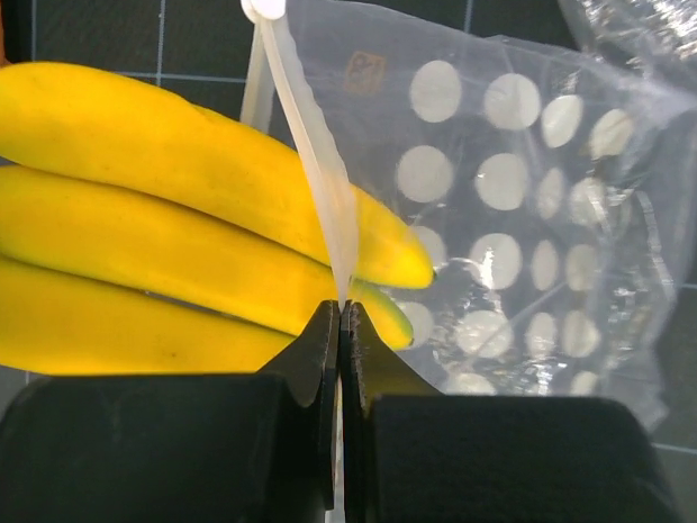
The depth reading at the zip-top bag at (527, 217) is 28.2 cm.
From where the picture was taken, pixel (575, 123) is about 27.0 cm away.
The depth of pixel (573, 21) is 26.8 cm.
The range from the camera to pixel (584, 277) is 27.7 cm.
